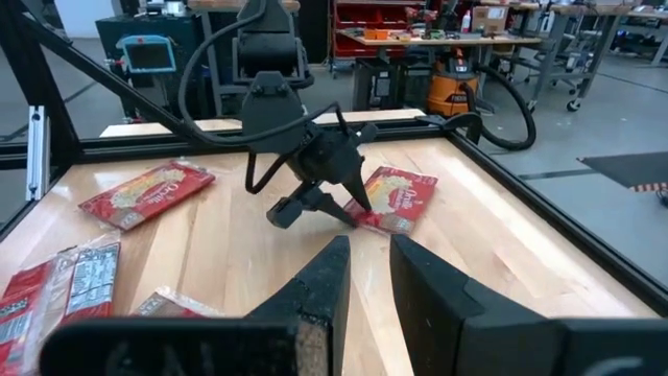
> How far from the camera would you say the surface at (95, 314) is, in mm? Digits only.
305
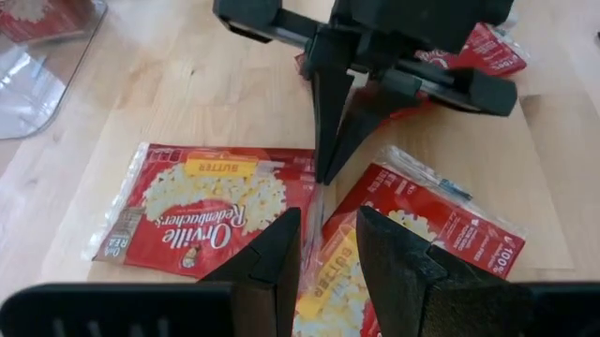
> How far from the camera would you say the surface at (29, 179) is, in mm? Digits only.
285
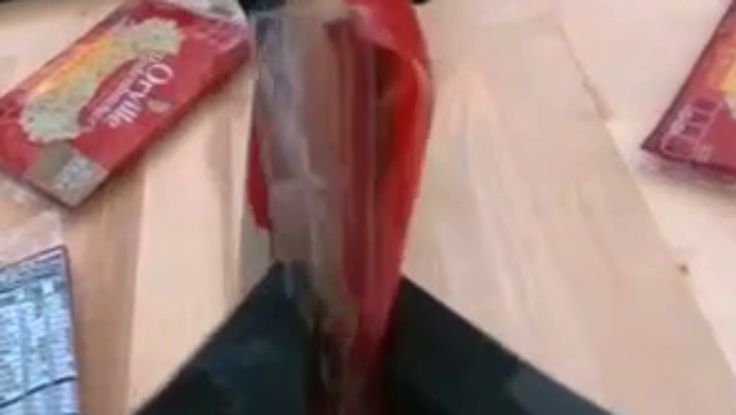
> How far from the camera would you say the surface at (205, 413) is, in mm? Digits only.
64
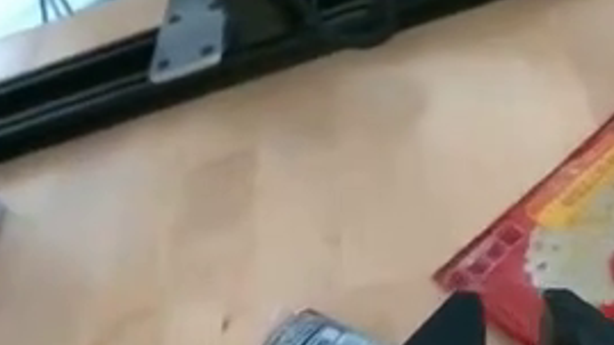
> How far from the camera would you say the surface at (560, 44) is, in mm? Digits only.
404
